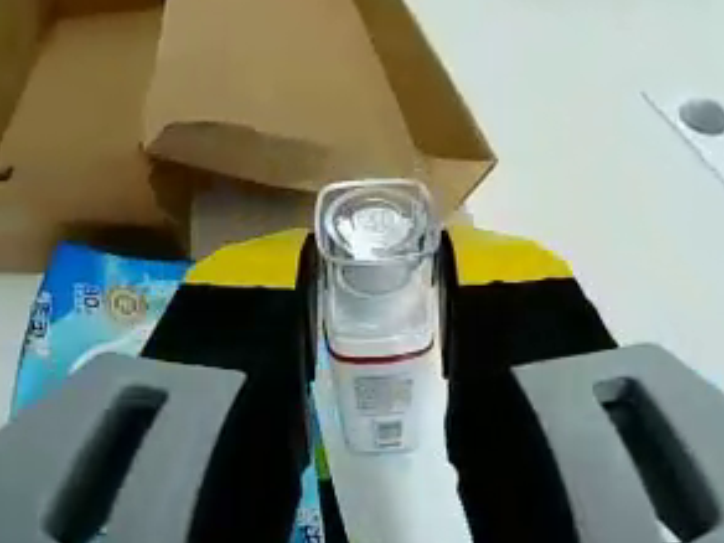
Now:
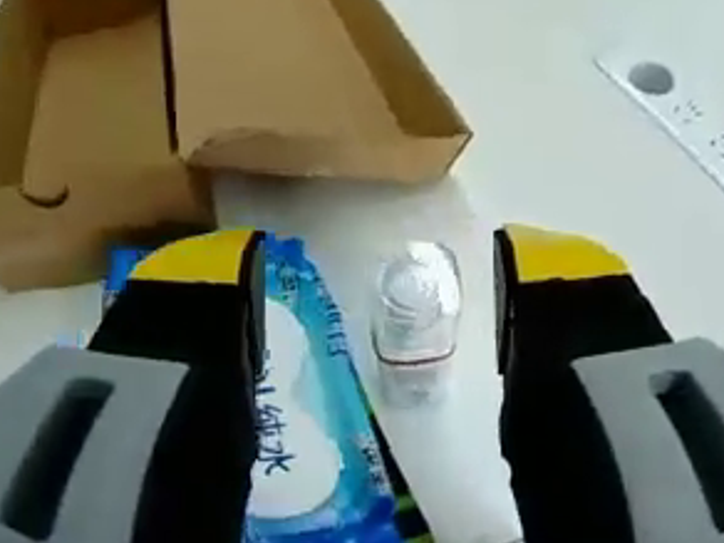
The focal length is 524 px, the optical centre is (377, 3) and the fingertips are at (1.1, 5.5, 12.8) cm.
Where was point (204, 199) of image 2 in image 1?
[173, 200]
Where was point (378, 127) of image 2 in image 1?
[390, 143]
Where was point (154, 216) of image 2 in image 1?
[109, 210]
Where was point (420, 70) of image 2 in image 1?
[445, 87]
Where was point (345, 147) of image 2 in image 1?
[345, 161]
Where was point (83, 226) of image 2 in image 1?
[45, 213]
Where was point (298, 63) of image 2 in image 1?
[312, 68]
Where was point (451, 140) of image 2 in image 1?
[474, 165]
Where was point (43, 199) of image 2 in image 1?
out of view
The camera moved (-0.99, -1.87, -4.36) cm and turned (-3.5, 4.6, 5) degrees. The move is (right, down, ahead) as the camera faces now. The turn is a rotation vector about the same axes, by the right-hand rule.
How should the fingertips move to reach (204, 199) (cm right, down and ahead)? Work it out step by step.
Match in image 1: (173, 200)
Lens distortion: large, but it mostly cancels out here
With the camera's turn undone = (173, 200) rotated by (3.5, -4.6, -5) degrees = (145, 189)
Parallax in x = 145 - 204 = -59 px
Pixels from centre = 145 - 377 = -232 px
Depth = (focal length * move right - pixels from centre * move ahead) / parallax = (524 * (-0.99) - (-232) * (-4.36)) / (-59) = (-518.76 - 1011.52) / (-59) = -1530.28 / (-59) = 25.9 cm
Right of the camera ~ -9.4 cm
Down from the camera ~ 10.7 cm
Offset = (right, down, depth) - fingertips = (-9.4, 10.7, 25.9) - (1.1, 5.5, 12.8) = (-10.5, 5.2, 13.1) cm
Is that point where the fingertips would close? no
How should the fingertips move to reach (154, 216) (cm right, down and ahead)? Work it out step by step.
Match in image 1: (109, 210)
Lens distortion: too large to triangulate
Estimated depth ~ 23.4 cm
Right of the camera ~ -11.3 cm
Down from the camera ~ 10.9 cm
Offset = (right, down, depth) - fingertips = (-11.3, 10.9, 23.4) - (1.1, 5.5, 12.8) = (-12.4, 5.4, 10.6) cm
Is that point where the fingertips would close? no
